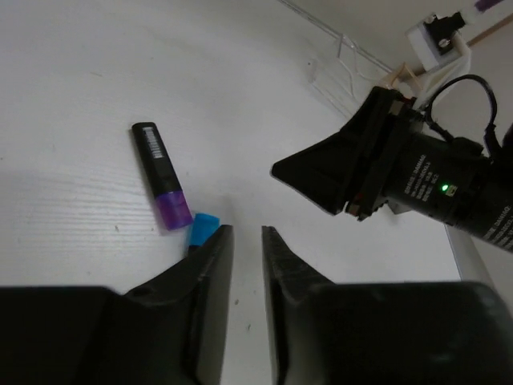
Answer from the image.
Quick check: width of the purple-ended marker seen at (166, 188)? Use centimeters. 2.5 centimeters
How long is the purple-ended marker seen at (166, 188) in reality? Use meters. 0.105 meters
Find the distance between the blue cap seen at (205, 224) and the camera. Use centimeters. 29.8 centimeters
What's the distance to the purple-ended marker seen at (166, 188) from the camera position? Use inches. 11.2 inches
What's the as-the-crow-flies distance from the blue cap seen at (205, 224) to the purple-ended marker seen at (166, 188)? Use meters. 0.050 meters
